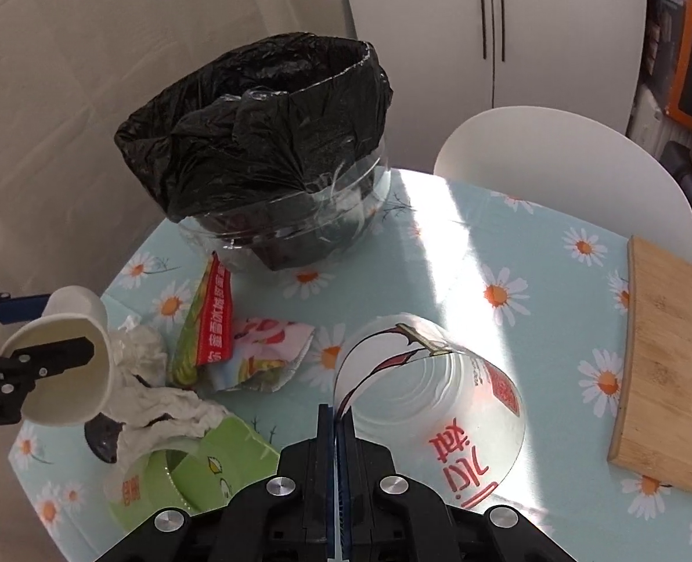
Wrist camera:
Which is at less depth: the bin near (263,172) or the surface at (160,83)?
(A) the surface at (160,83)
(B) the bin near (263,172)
(B) the bin near (263,172)
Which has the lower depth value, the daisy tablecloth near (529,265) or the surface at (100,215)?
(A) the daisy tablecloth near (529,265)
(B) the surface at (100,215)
(A) the daisy tablecloth near (529,265)
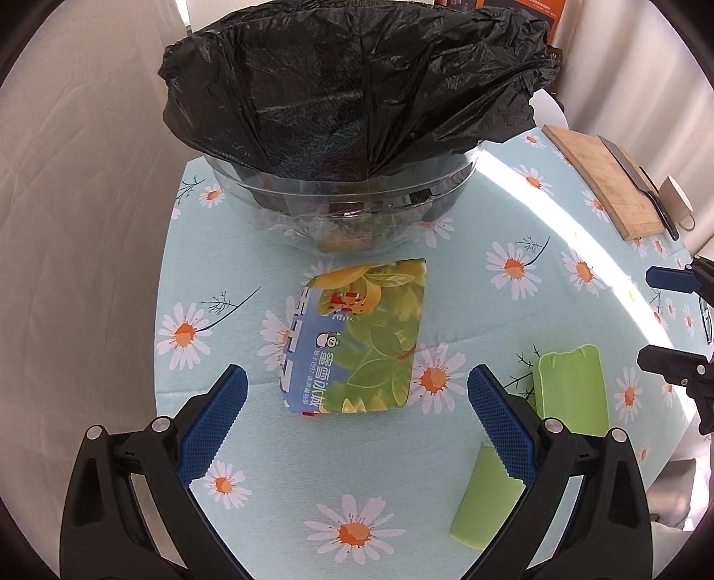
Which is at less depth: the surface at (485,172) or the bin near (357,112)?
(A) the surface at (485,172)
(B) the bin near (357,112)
(B) the bin near (357,112)
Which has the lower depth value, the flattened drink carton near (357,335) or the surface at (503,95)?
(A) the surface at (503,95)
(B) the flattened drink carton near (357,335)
(A) the surface at (503,95)
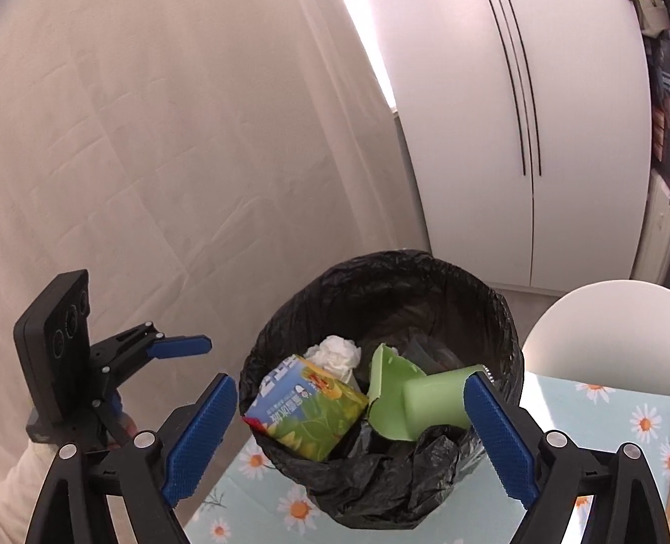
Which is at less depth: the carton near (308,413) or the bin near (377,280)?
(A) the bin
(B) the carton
(B) the carton
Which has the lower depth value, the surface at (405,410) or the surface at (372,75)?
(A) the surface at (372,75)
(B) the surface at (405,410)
(B) the surface at (405,410)
